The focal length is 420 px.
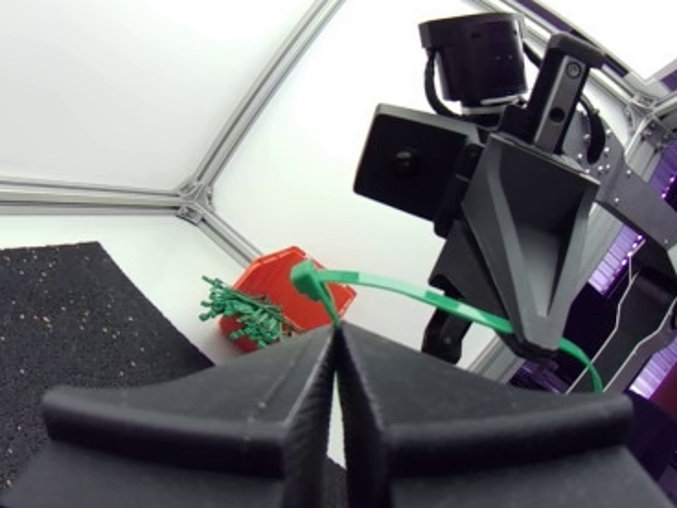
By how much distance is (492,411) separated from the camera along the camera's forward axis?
0.045 metres

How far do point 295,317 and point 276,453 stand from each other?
68.3 centimetres

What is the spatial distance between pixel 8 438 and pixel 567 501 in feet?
1.131

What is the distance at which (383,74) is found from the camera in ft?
2.608

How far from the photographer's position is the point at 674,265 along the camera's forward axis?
29.8 cm

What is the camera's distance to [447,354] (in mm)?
206

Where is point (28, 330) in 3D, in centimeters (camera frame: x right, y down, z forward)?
(-29.5, 8.0, 31.5)

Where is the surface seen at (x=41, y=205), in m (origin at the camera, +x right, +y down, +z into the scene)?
(-0.427, -0.061, 0.488)

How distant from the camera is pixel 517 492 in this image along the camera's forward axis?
1.32 inches

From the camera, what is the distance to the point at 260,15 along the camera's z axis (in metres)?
0.685

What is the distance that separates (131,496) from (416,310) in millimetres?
812

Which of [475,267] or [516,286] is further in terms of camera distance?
[475,267]

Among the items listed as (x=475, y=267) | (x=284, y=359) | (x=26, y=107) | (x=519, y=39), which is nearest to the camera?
(x=284, y=359)

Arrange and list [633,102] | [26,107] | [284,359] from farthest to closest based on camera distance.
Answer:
1. [633,102]
2. [26,107]
3. [284,359]

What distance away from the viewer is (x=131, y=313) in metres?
0.461

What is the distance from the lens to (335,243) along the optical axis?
2.781 ft

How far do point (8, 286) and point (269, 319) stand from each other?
0.337m

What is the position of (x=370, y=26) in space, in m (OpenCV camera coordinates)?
(0.070, -0.480, 0.791)

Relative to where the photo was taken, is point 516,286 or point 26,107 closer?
point 516,286

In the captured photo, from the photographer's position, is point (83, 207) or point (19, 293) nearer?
point (19, 293)

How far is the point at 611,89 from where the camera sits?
0.666 metres

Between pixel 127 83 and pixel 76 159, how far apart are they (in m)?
0.143

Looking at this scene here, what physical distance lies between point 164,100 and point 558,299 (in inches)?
27.44
